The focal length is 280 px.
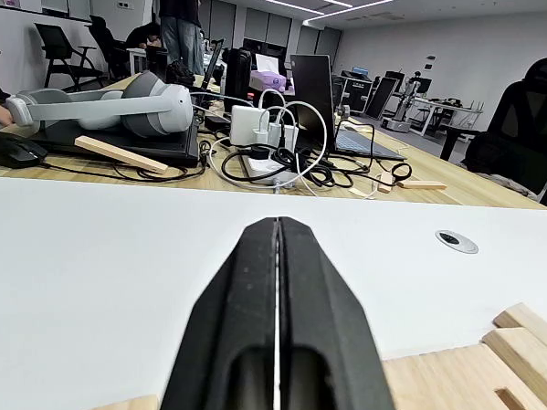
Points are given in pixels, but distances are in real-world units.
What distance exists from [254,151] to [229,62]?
65.5cm

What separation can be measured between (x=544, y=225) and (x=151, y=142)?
78.3 cm

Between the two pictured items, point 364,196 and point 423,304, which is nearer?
point 423,304

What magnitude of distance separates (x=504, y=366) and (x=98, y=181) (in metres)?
0.487

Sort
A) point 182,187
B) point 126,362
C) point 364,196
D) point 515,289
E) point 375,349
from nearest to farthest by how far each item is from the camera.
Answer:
point 375,349 → point 126,362 → point 515,289 → point 182,187 → point 364,196

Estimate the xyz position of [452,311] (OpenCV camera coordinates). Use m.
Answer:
(0.182, 0.109, 0.273)

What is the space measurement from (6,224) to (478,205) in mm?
787

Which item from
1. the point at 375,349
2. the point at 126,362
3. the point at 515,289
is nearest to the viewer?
the point at 375,349

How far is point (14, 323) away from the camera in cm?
18.6

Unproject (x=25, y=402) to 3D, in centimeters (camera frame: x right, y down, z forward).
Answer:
(-13.7, 10.9, 14.7)

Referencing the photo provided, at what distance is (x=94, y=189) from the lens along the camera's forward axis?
14.32 inches

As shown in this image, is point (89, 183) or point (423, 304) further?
point (89, 183)

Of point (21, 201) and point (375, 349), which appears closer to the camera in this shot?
point (375, 349)

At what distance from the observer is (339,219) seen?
41.3 cm

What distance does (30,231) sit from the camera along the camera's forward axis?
0.271 m

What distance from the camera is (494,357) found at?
0.661 feet

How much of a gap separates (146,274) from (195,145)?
35.5 centimetres

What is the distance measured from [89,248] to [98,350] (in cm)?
11.6

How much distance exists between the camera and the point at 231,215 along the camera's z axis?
0.370 meters

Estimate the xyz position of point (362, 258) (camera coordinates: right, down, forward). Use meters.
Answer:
(0.109, 0.066, 0.330)

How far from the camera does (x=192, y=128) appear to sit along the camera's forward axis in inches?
25.99

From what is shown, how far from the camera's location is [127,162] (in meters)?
0.436

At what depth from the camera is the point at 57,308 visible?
0.203 meters
